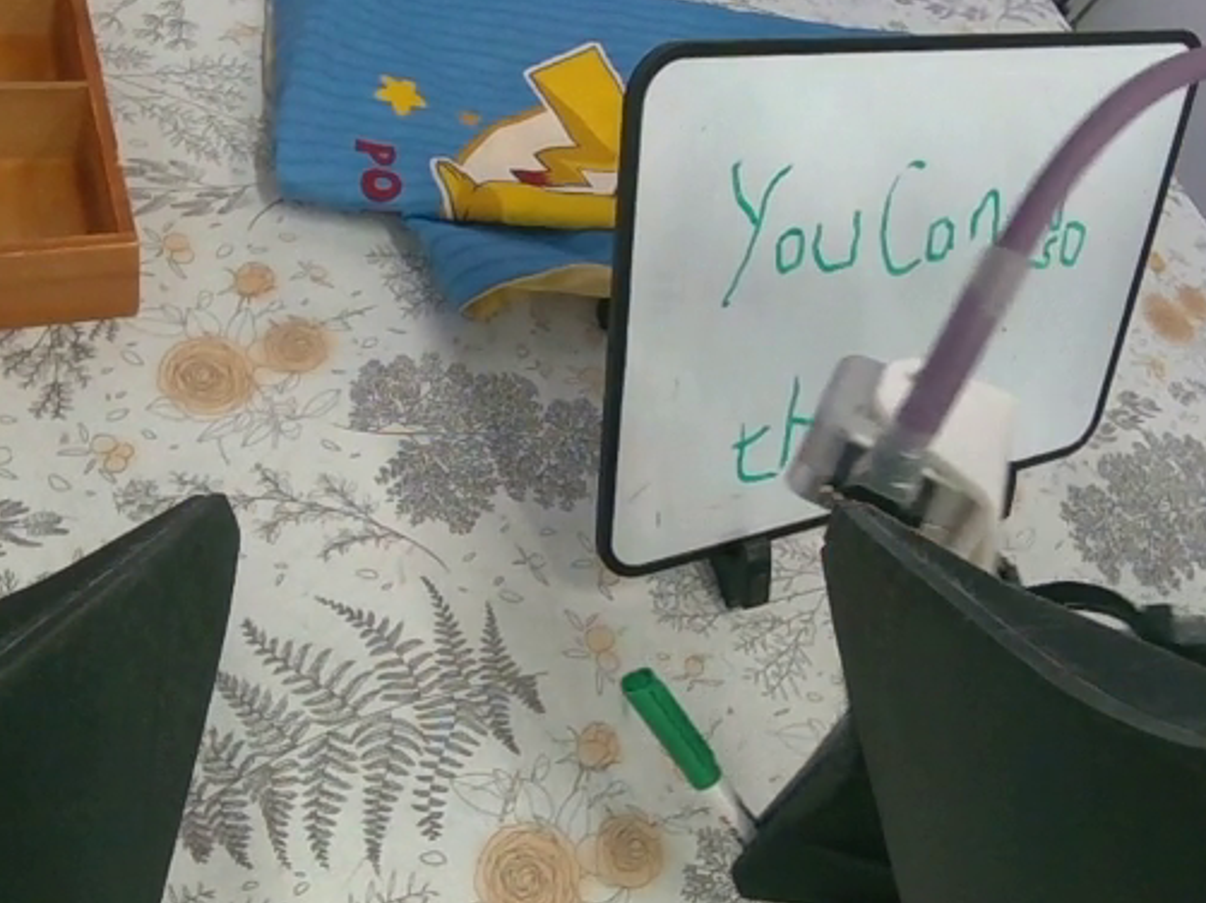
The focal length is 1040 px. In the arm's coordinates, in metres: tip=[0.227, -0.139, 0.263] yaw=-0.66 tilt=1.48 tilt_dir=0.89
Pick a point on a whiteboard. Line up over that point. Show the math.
Whiteboard: pixel (832, 157)
Where the gripper would land: (319, 855)
Error right in the picture ~ 0.141 m
Error up in the picture ~ 0.222 m
Picture right, in the arm's axes = (cos(yaw), sin(yaw)) = (cos(-0.66), sin(-0.66)) = (0.790, -0.613)
Picture up, in the arm's axes = (-sin(yaw), cos(yaw)) = (0.613, 0.790)
Move = error right * picture right + error up * picture up = 0.141 * (0.790, -0.613) + 0.222 * (0.613, 0.790) = (0.247, 0.089) m
Target = tip + move = (0.227, -0.139) + (0.247, 0.089) = (0.474, -0.050) m
Length of the move = sqrt(0.247**2 + 0.089**2) = 0.263 m
Lined up before moving (within 0.02 m)? 0.263 >= 0.02, so no
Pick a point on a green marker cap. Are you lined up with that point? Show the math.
Green marker cap: pixel (647, 690)
Where the gripper would land: (319, 855)
Error right in the picture ~ 0.116 m
Error up in the picture ~ 0.063 m
Picture right, in the arm's axes = (cos(yaw), sin(yaw)) = (cos(-0.66), sin(-0.66)) = (0.790, -0.613)
Picture up, in the arm's axes = (-sin(yaw), cos(yaw)) = (0.613, 0.790)
Move = error right * picture right + error up * picture up = 0.116 * (0.790, -0.613) + 0.063 * (0.613, 0.790) = (0.130, -0.021) m
Target = tip + move = (0.227, -0.139) + (0.130, -0.021) = (0.357, -0.160) m
Length of the move = sqrt(0.130**2 + (-0.021)**2) = 0.132 m
Lined up (within 0.02 m)? 0.132 >= 0.02, so no
